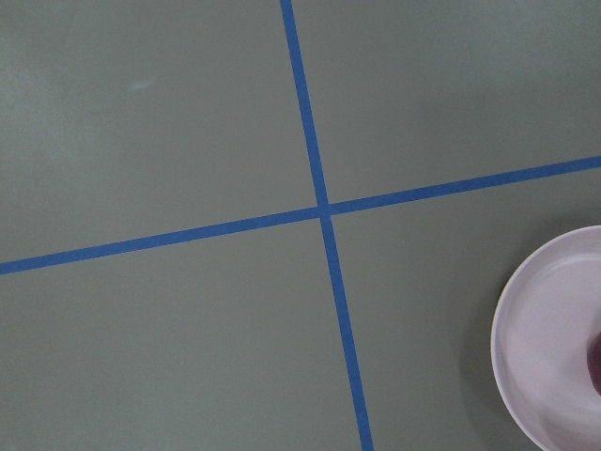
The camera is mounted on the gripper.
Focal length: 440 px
Query: Find the depth of the spot at [28, 195]. (in meters) Just the number.
Result: 0.39
Query: What's the depth to the spot at [451, 325] (meters)? Just the number.
Result: 0.38
Query: how far the spot at [192, 307] from the spot at [479, 414]
(in meters) Just the number.
Result: 0.27
Query: Depth reading at the spot at [479, 414] (meters)? Just the number.
Result: 0.38
Query: What distance separates the spot at [192, 307] from the camera (meters)? Just the number.
Result: 0.38
Query: What's the as-the-crow-flies distance from the spot at [508, 155] to the spot at [28, 195] (meters)? Just the number.
Result: 0.43
Query: What's the length of the vector from the spot at [451, 325] to the spot at [289, 405] (meters)? Just the number.
Result: 0.16
